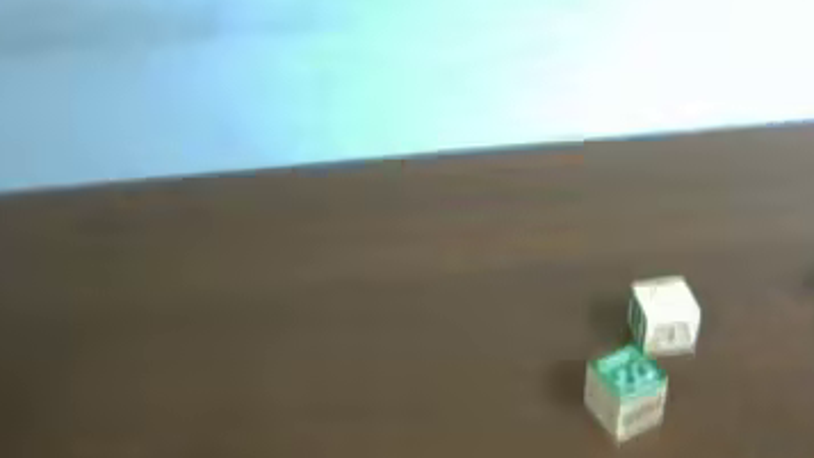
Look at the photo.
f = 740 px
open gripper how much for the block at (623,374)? 44 millimetres
